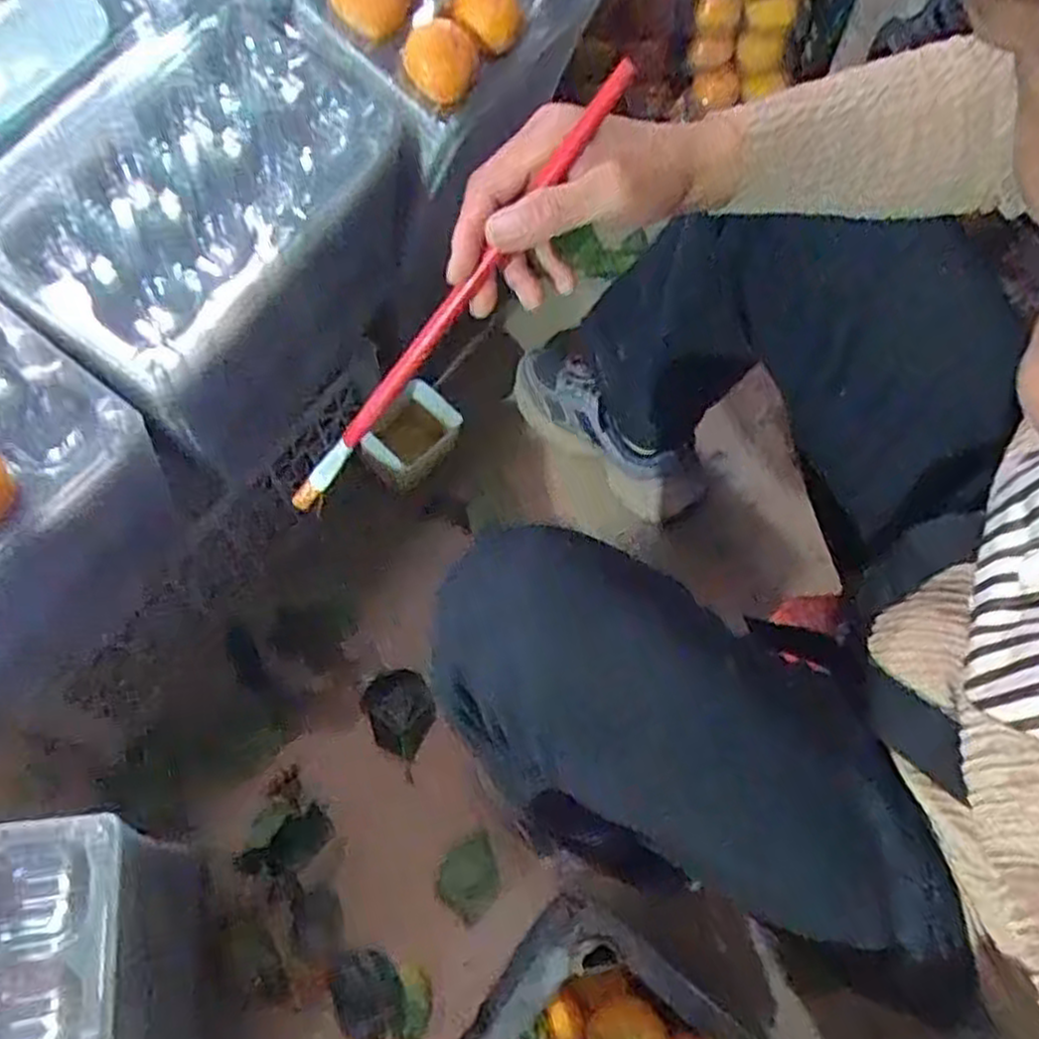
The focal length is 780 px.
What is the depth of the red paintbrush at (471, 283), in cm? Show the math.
Edges: (634, 66), (299, 509)
Real size across the line of sight ≈ 27.4 cm
Size in pixels = √((634 - 299)² + (509 - 66)²) = 555 px
Distance = focal length × real size / size in pixels = 780 × 27.4 / 555 = 38.5 cm
